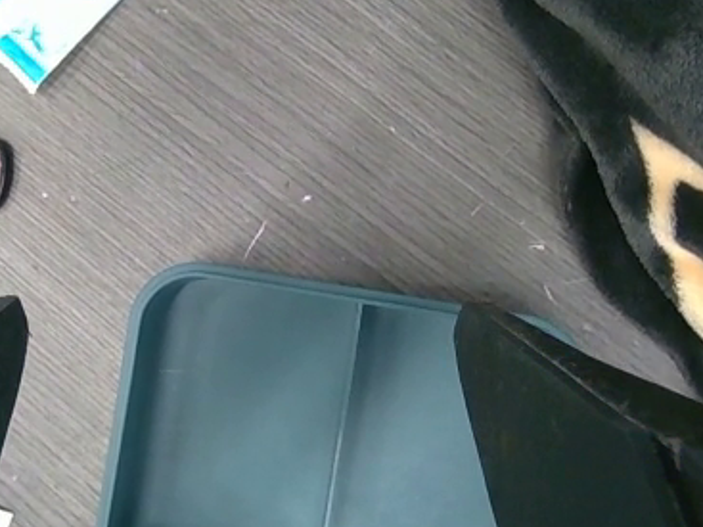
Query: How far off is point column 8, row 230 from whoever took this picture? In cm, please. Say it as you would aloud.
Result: twenty-eight centimetres
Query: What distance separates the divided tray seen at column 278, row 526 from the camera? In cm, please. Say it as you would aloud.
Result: twenty-eight centimetres
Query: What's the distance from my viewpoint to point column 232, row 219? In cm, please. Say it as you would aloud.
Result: twenty-eight centimetres
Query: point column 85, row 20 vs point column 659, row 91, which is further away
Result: point column 85, row 20
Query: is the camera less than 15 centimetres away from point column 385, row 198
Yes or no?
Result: no
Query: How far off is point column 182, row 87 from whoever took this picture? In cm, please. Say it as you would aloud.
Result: twenty-eight centimetres
